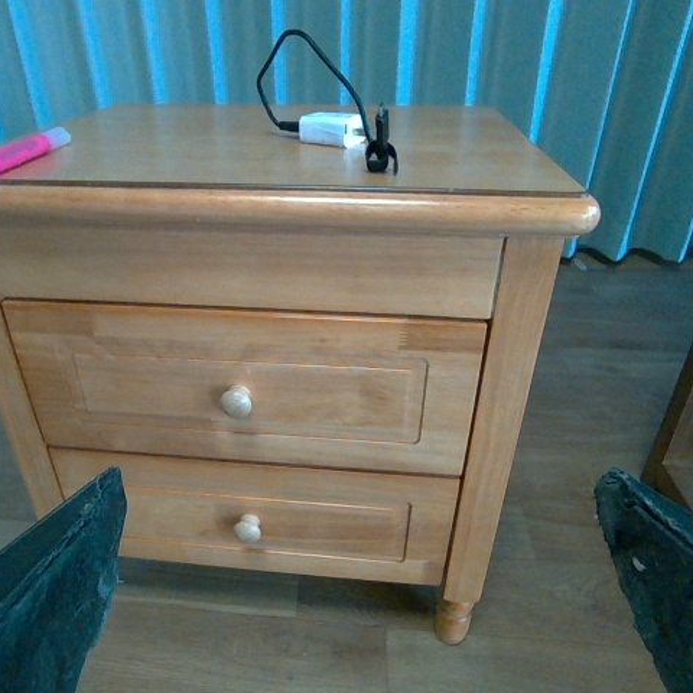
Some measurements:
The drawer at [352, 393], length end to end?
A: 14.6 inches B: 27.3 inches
A
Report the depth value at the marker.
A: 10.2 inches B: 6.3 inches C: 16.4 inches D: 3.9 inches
C
